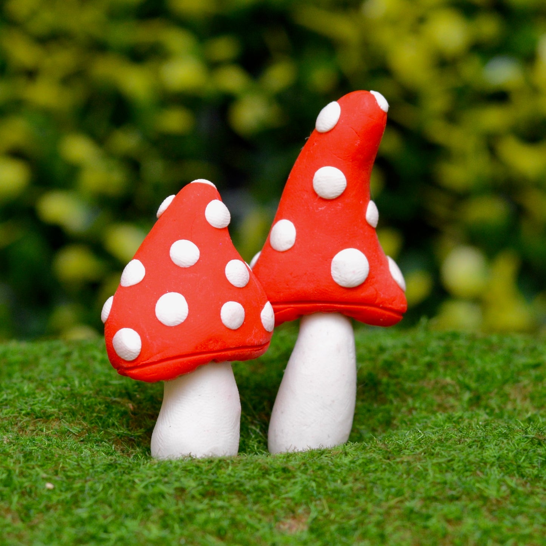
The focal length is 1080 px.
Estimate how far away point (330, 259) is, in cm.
20.7
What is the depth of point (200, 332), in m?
0.19
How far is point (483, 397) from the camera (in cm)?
23.6
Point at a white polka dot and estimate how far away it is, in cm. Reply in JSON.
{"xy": [349, 268], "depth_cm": 20.6}
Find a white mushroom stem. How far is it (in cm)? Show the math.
Pixel: (316, 387)
Endpoints: (299, 450), (336, 313)
Span in the image = √((336 − 299)² + (450 − 313)²) = 142 px
True span ≈ 2.8 cm
Depth = focal length × true span ÷ span in the image = 1080 × 2.8 ÷ 142 = 21.3 cm
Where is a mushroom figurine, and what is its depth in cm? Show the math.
Pixel: (327, 273)
Endpoints: (308, 448), (349, 93)
Span in the image = √((349 − 308)² + (448 − 93)²) = 357 px
True span ≈ 6.9 cm
Depth = focal length × true span ÷ span in the image = 1080 × 6.9 ÷ 357 = 20.9 cm
